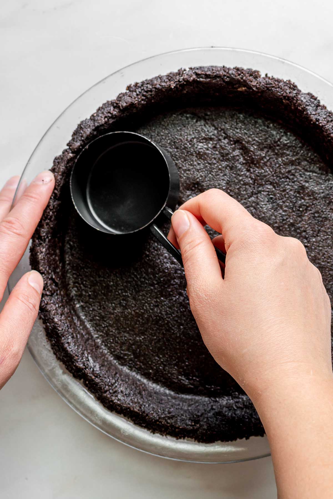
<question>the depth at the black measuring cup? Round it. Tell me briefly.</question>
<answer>Somewhere near 0.30 meters.</answer>
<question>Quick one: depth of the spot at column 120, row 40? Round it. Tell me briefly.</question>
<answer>That's 0.34 meters.</answer>
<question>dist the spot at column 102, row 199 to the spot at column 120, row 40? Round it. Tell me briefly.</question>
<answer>About 0.11 meters, straight-line.</answer>
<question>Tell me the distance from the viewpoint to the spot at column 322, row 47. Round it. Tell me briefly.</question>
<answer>Its depth is about 0.33 meters.</answer>
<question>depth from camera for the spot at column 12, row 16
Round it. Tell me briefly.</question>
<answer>Maybe 0.35 meters.</answer>
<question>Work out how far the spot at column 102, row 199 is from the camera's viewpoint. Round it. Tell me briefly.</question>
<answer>Estimated at 0.31 meters.</answer>
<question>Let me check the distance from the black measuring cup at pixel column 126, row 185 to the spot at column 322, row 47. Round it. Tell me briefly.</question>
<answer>They're about 0.16 meters apart.</answer>
